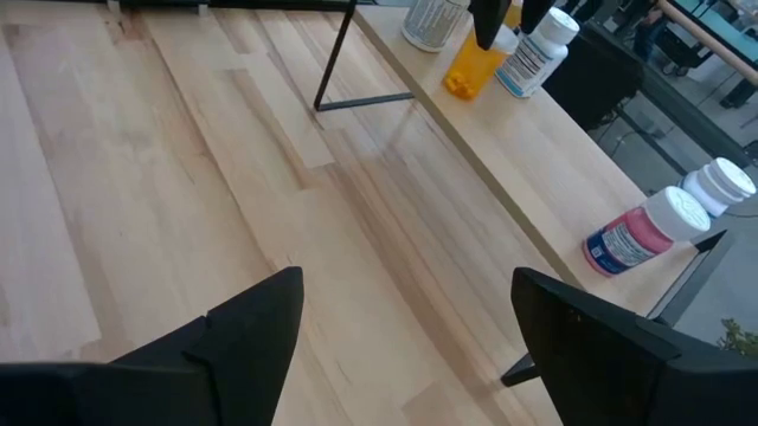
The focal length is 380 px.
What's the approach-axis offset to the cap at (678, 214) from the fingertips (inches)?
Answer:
5.9 inches more.
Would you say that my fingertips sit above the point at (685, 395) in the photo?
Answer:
Yes.
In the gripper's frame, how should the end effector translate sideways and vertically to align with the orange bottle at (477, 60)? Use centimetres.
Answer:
It's 8.4 centimetres right and 6.5 centimetres up in the gripper's frame.
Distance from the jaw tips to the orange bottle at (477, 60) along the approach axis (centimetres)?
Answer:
The orange bottle at (477, 60): 28.7 centimetres.
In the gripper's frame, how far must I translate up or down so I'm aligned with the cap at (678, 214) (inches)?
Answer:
The TCP, moving up or down in the gripper's frame to center on the cap at (678, 214), needs to go 1.4 inches down.
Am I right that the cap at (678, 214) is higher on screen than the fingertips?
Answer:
Yes.
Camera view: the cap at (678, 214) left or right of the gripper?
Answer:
Looks like right.
